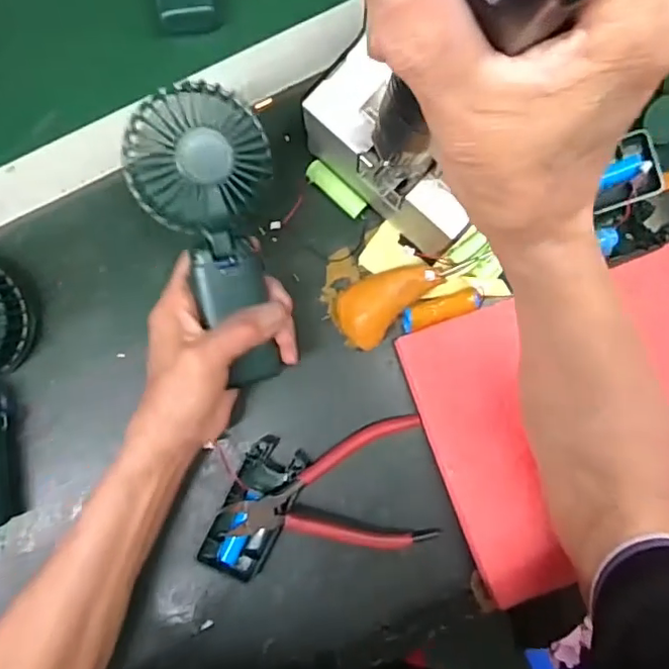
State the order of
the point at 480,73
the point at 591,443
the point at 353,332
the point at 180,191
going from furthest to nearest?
the point at 353,332 > the point at 180,191 > the point at 591,443 > the point at 480,73

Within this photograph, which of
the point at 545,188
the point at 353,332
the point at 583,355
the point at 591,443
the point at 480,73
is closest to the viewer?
the point at 480,73

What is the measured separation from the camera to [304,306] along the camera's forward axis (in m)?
0.421

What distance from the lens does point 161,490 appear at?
355mm

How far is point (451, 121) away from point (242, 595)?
1.200ft

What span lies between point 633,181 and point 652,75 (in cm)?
27.3

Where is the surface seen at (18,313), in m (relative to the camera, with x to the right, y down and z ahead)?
(-0.216, -0.014, 0.388)

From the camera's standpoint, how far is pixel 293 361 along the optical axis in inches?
14.61

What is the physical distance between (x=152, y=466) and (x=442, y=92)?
0.925 ft

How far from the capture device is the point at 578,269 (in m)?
0.213

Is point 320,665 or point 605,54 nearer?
point 605,54

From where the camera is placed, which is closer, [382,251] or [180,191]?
[180,191]

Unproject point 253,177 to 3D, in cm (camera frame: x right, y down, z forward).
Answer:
(-4.9, -9.4, 33.9)

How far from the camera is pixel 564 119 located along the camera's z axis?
0.156 m

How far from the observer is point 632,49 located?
5.57 inches

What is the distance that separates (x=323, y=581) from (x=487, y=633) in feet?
0.710

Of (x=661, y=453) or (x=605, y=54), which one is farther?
(x=661, y=453)

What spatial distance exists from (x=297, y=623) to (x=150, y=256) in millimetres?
292

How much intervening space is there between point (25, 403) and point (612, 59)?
418 millimetres

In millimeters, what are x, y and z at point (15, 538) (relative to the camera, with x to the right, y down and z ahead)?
(-231, 148, 410)

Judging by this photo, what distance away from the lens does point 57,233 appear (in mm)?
408

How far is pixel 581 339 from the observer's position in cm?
24.6

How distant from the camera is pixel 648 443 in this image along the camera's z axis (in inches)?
11.58
